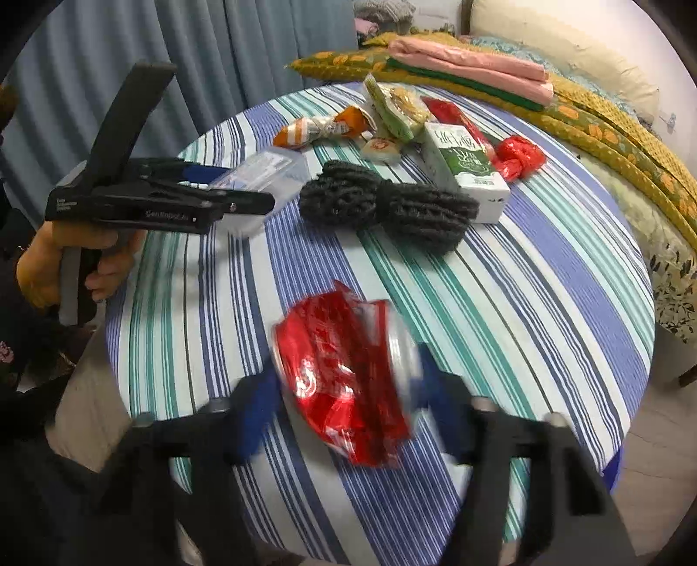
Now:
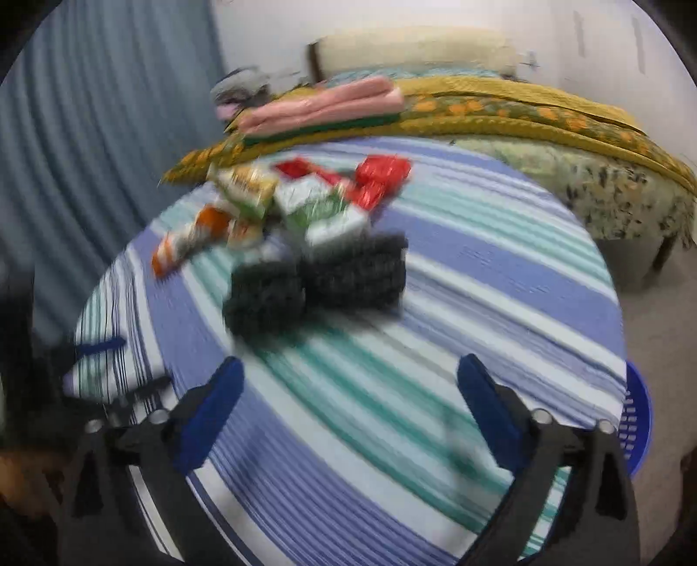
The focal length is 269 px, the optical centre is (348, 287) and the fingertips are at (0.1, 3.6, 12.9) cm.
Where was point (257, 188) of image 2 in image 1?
[411, 113]
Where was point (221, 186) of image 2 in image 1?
[377, 96]
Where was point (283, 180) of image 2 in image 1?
[432, 116]
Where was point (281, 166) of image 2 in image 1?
[431, 103]
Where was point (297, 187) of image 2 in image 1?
[448, 131]
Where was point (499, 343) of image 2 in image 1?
[561, 346]
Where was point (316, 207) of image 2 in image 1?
[466, 160]
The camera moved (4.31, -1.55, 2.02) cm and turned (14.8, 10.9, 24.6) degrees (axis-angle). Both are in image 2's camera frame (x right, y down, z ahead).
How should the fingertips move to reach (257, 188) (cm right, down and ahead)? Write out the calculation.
Match in image 1: (411, 113)
Lens distortion: too large to triangulate
Estimated depth ≈ 24.4 cm
Right of the camera ≈ -9.1 cm
Down from the camera ≈ -9.9 cm
From the fingertips = (right, down, depth) − fingertips = (-9.1, -9.9, 24.4) − (0.1, 3.6, 12.9) = (-9.2, -13.5, 11.5) cm
Between the fingers? no
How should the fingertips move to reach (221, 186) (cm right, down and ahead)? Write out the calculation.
Match in image 1: (377, 96)
Lens distortion: too large to triangulate
Estimated depth ≈ 23.8 cm
Right of the camera ≈ -13.0 cm
Down from the camera ≈ -10.4 cm
From the fingertips = (right, down, depth) − fingertips = (-13.0, -10.4, 23.8) − (0.1, 3.6, 12.9) = (-13.1, -14.0, 10.9) cm
Between the fingers? no
